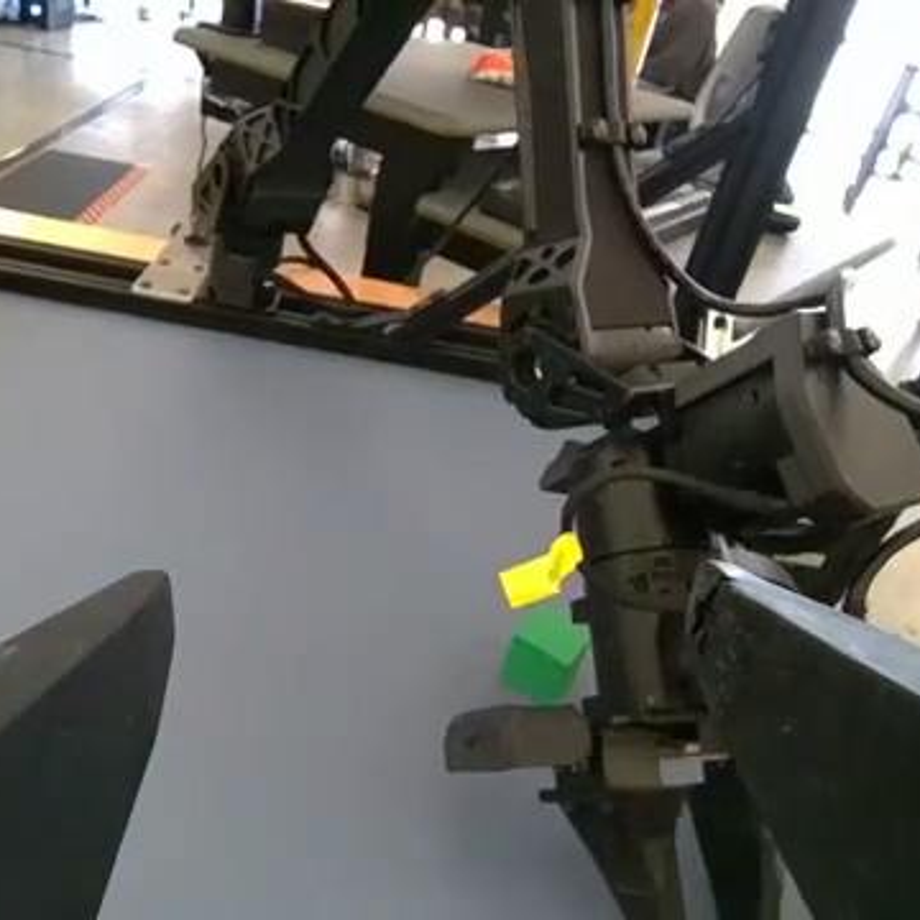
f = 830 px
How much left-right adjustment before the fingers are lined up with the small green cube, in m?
right 0.08

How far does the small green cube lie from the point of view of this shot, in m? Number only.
0.39

